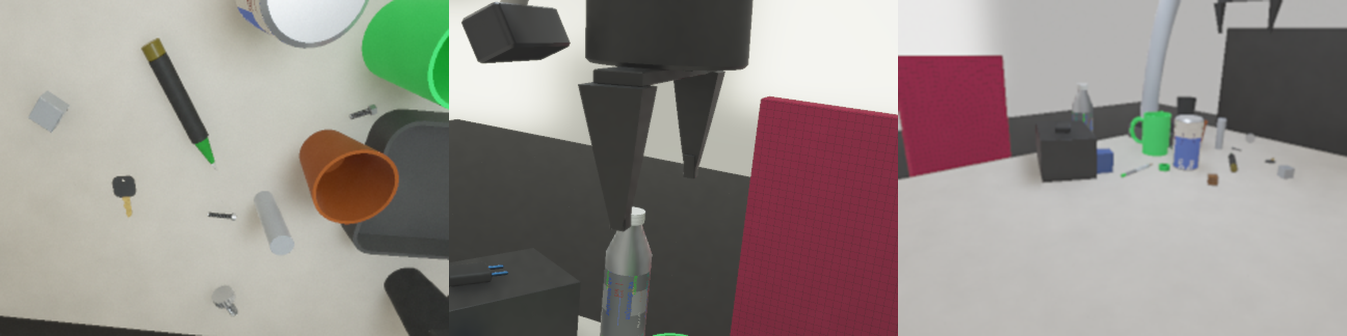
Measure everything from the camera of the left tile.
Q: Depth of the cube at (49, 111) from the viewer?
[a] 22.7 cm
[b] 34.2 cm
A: [b] 34.2 cm
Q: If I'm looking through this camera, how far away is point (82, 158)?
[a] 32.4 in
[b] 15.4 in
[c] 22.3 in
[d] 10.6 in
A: [b] 15.4 in
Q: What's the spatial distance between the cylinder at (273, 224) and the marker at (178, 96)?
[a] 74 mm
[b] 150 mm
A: [b] 150 mm
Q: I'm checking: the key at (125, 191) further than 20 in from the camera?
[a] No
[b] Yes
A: [a] No
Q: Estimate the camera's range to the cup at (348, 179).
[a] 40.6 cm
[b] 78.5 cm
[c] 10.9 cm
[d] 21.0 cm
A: [a] 40.6 cm
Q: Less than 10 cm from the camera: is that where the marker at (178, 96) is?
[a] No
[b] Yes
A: [a] No
